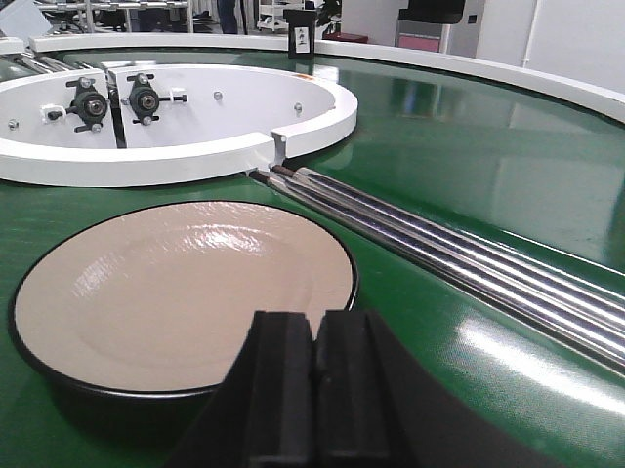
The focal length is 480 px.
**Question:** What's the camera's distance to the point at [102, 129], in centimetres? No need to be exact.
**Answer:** About 100 cm from the camera.

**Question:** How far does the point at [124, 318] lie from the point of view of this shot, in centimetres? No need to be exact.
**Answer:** It's roughly 31 cm from the lens.

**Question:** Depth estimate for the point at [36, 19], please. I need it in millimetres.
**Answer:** 1685 mm.

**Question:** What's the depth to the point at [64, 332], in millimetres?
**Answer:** 283 mm.

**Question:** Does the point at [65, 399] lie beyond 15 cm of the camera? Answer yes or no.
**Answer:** Yes

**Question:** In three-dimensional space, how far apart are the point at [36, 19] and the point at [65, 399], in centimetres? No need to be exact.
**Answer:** Close to 180 cm.

